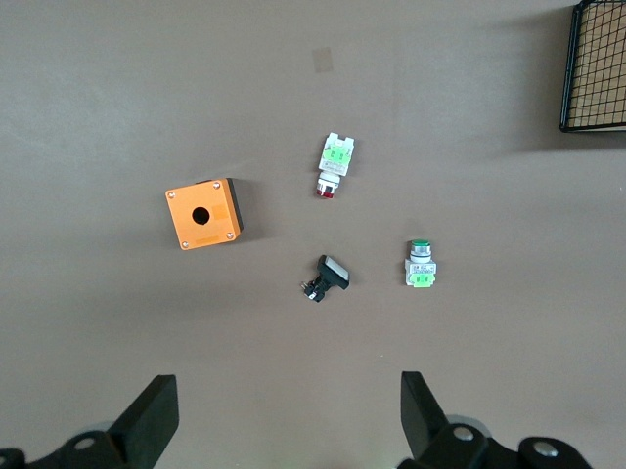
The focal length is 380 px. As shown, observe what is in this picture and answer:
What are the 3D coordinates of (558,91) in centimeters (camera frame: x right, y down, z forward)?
(32.5, -19.7, 50.2)

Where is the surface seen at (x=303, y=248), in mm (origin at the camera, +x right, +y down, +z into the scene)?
(-18, 14, 544)

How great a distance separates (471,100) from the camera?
1.648 feet

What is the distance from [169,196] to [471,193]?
403 millimetres

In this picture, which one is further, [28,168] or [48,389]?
[48,389]

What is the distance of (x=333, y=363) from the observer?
586 millimetres

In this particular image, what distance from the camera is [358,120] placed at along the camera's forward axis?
50.5cm

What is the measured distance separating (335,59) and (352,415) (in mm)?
532

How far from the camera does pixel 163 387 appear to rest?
13.7cm

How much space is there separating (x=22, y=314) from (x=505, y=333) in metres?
0.727

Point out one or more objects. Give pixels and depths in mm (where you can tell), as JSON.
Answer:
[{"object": "wire basket", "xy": [597, 68]}, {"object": "red button", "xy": [335, 162], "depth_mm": 490}]

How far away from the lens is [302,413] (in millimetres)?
605

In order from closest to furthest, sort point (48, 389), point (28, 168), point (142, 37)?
1. point (142, 37)
2. point (28, 168)
3. point (48, 389)

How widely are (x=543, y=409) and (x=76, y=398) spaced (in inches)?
29.35

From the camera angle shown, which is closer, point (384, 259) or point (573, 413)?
point (384, 259)

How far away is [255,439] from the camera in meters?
0.614

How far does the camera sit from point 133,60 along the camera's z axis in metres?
0.484

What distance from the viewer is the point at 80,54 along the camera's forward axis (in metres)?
0.482
